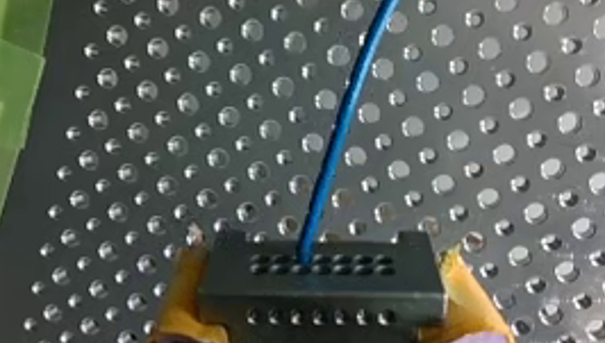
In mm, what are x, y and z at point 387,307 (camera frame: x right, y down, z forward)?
(14, 23, 113)

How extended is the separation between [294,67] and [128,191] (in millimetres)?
99

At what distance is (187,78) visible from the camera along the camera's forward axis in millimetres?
310

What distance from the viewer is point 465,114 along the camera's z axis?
289 millimetres

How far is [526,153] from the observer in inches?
11.28

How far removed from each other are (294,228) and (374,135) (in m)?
0.06

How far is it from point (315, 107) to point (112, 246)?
0.12 metres

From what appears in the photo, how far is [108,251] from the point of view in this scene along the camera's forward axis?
33.2cm

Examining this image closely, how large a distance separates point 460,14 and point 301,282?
0.654 feet

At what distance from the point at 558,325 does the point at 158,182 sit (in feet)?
0.62

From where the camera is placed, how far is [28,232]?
13.24 inches

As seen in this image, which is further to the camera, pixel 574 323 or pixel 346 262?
pixel 574 323

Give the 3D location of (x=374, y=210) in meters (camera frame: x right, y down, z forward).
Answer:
(0.032, 0.017, 0.302)

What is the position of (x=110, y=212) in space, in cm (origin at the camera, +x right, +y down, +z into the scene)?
(-9.1, 1.9, 32.7)

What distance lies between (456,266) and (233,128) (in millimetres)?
194

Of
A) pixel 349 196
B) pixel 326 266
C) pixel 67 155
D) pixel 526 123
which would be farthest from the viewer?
pixel 67 155

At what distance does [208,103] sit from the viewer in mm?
310

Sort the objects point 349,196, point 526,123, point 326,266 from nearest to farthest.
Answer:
point 326,266 < point 526,123 < point 349,196

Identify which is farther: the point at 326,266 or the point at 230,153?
the point at 230,153

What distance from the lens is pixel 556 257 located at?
290 mm

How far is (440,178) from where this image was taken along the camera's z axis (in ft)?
0.97

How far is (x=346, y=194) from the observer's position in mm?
305

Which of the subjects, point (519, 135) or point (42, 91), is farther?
point (42, 91)
